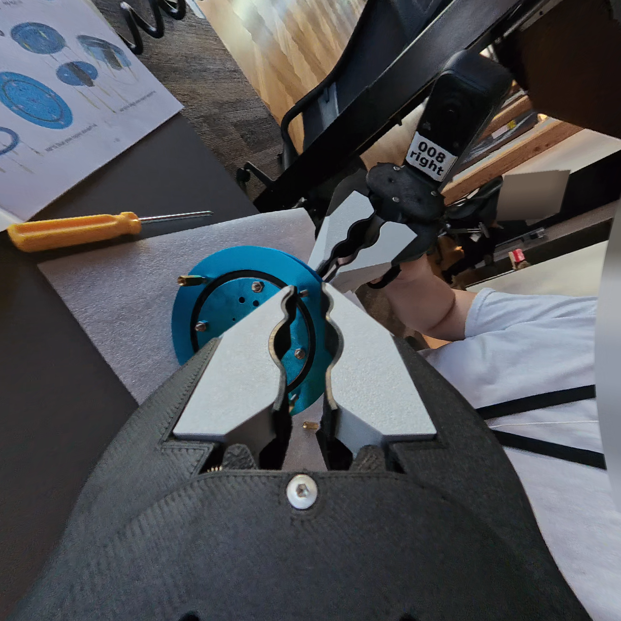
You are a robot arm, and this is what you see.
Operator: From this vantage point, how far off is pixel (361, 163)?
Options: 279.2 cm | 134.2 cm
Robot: 134.2 cm
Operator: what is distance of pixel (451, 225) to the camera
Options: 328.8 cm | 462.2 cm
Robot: 328.8 cm
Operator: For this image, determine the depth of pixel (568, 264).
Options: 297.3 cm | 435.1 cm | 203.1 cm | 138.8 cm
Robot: 297.3 cm
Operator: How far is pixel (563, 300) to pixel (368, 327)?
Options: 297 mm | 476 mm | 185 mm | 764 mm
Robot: 476 mm
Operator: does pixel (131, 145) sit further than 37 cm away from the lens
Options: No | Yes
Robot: No
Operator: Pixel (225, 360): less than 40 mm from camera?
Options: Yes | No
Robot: No
